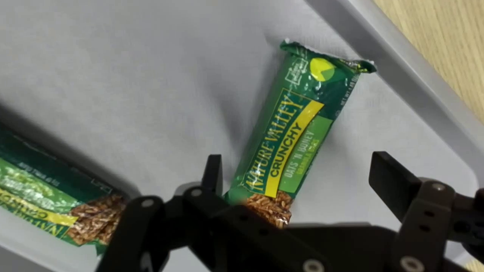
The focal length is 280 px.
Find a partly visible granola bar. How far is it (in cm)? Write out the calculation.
Pixel: (48, 195)
Edges: (31, 223), (66, 161)
Span in the image = sqrt((66 - 31)^2 + (223 - 161)^2) = 71 px
Actual span: about 4.2 cm
Depth = focal length * actual span / span in the image = 280 * 4.2 / 71 = 16.6 cm
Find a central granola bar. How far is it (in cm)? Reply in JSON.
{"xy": [289, 130], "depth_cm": 15.7}
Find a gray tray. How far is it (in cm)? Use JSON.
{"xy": [144, 76], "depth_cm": 16.6}
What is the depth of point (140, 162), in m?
0.187
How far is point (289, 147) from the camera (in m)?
0.160
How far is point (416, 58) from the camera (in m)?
0.156
